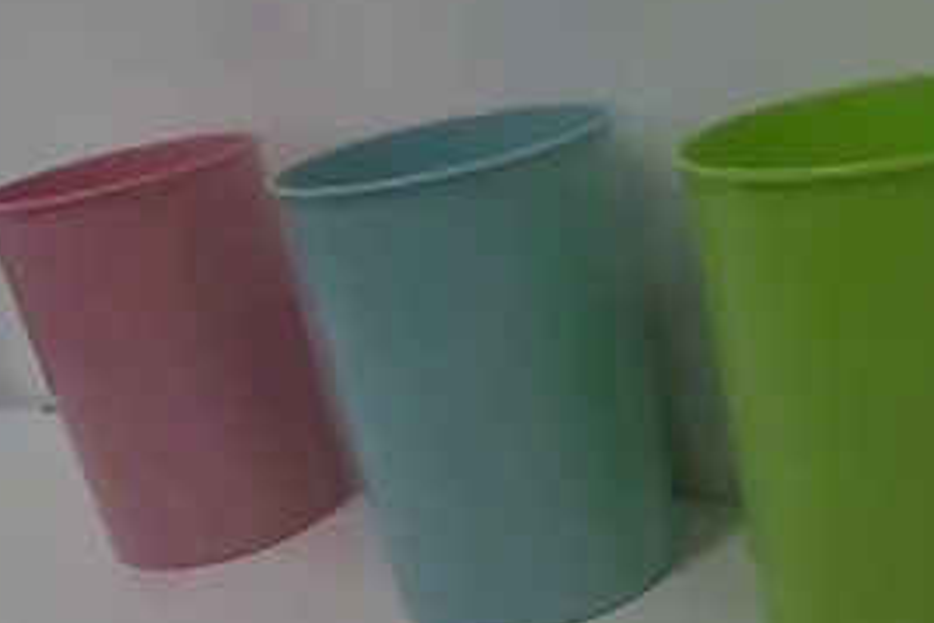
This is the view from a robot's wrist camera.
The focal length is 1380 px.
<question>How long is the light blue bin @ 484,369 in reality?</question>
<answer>My estimate is 26.9 cm.</answer>
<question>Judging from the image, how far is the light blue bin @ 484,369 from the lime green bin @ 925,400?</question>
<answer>About 21.2 cm.</answer>
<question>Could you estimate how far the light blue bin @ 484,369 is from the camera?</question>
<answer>About 60.2 cm from the camera.</answer>
